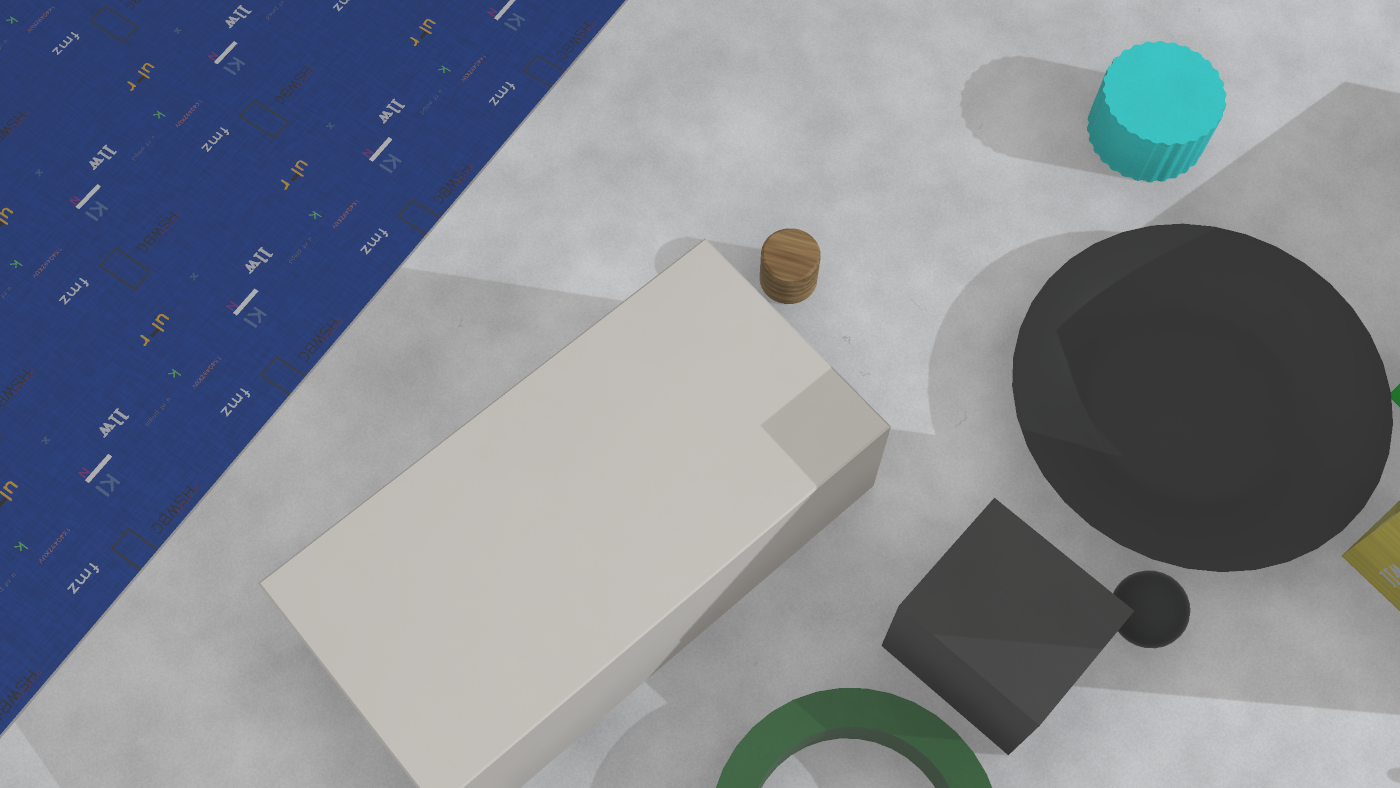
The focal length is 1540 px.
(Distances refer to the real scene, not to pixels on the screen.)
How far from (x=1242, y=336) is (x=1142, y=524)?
0.329ft

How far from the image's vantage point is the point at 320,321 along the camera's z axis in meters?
1.50

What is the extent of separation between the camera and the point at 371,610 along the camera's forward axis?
53.5 centimetres

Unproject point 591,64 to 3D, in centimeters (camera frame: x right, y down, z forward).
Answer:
(-4.9, -15.0, 70.1)

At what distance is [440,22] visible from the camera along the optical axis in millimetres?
1632

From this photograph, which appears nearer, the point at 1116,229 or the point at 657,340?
the point at 657,340

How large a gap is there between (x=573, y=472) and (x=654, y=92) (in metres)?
0.22

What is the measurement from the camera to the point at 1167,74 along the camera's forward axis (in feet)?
2.17

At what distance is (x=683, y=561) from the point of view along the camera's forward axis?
21.30 inches

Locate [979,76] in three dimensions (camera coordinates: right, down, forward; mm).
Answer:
(126, -143, 697)

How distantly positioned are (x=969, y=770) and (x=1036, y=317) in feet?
0.62

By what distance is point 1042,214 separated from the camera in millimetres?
670

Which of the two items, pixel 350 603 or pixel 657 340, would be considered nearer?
pixel 350 603

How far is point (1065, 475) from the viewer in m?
0.61

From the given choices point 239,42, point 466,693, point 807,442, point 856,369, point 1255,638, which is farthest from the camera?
point 239,42

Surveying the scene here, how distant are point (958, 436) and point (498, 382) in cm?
19.1

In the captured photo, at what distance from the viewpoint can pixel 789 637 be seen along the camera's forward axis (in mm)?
599

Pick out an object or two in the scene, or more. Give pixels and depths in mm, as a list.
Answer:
- cylinder (789, 266): 634 mm
- ball (1153, 609): 573 mm
